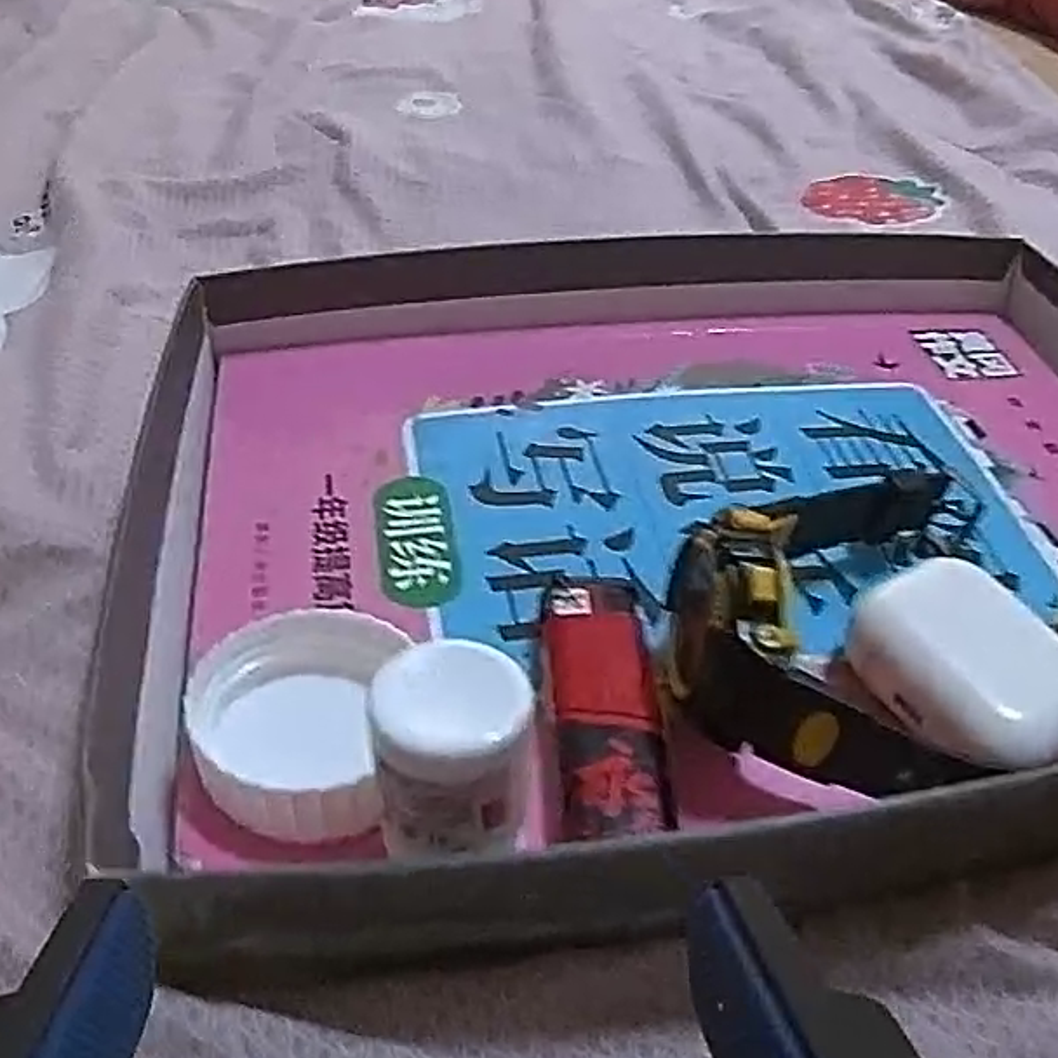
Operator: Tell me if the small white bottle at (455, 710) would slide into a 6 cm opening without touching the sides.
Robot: yes
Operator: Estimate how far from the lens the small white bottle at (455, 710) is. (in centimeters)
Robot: It's 17 cm away.
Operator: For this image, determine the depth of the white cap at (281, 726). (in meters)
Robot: That's 0.21 m.
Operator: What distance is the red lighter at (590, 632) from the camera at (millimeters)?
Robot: About 228 mm.
